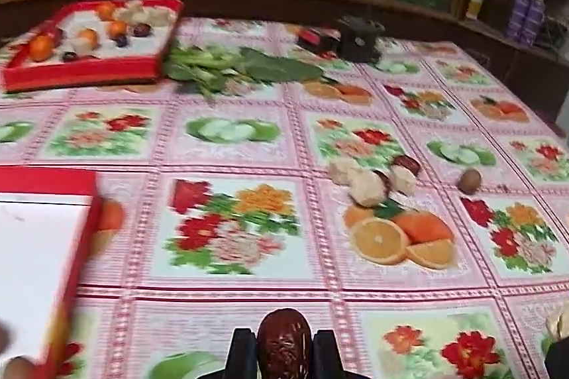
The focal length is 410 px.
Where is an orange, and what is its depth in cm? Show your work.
Pixel: (378, 240)
Opposite edges: (350, 235), (406, 247)
Size in pixels = √((406 − 350)² + (247 − 235)²) = 57 px
Real size ≈ 3.6 cm
Distance from the camera = focal length × real size / size in pixels = 410 × 3.6 / 57 = 25.9 cm
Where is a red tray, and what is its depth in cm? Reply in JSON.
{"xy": [135, 63], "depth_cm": 34.5}
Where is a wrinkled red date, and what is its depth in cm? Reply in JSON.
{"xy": [282, 342], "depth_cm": 12.0}
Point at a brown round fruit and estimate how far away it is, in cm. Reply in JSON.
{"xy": [17, 372], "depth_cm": 12.7}
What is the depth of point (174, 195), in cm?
25.0
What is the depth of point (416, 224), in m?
0.262
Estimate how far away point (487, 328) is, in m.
0.205
